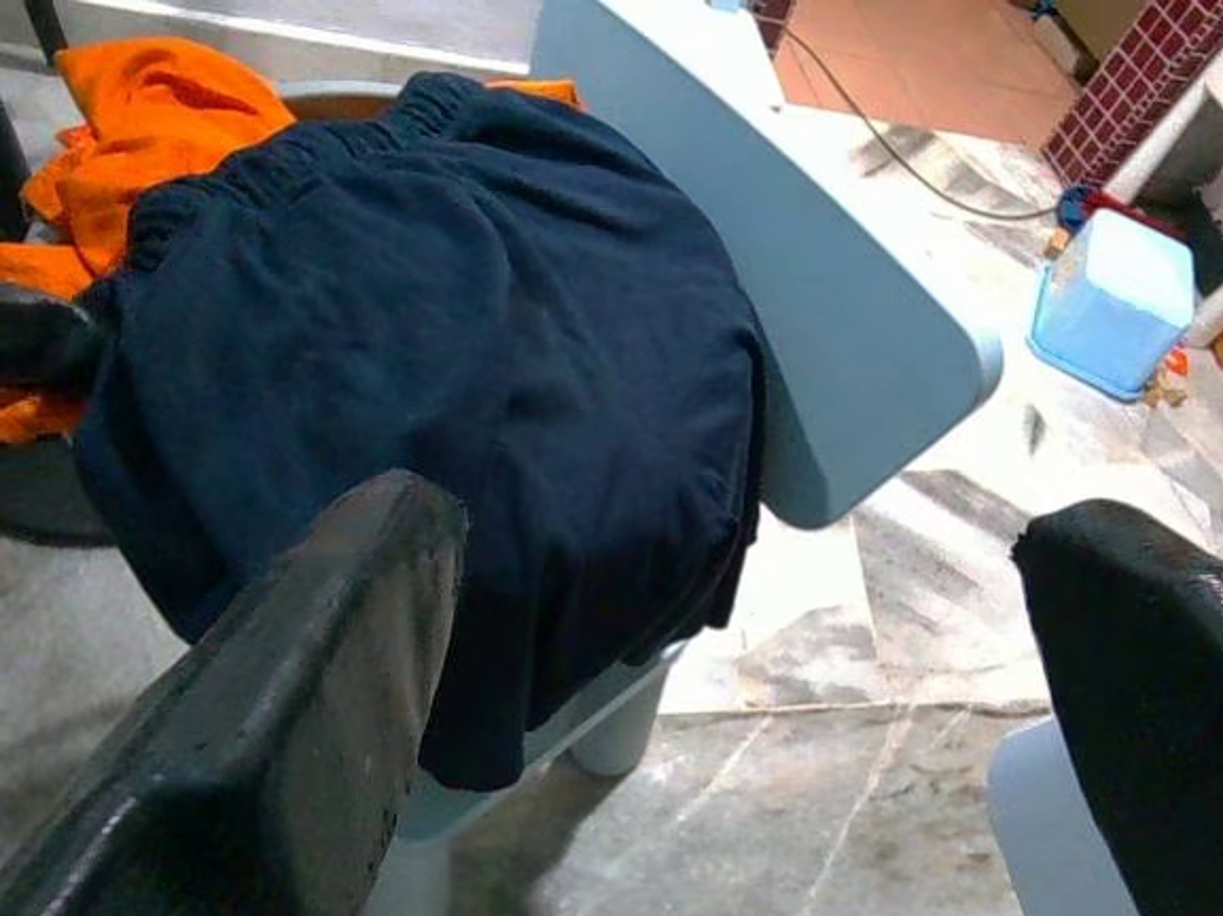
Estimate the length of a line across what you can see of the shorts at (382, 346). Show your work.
Physical span ≈ 29.4 cm
Endpoints: (240, 155), (616, 662)
Apparent span = √((616 - 240)² + (662 - 155)²) = 631 px
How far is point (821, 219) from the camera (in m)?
0.47
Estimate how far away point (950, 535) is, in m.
1.24
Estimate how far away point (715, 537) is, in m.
0.40
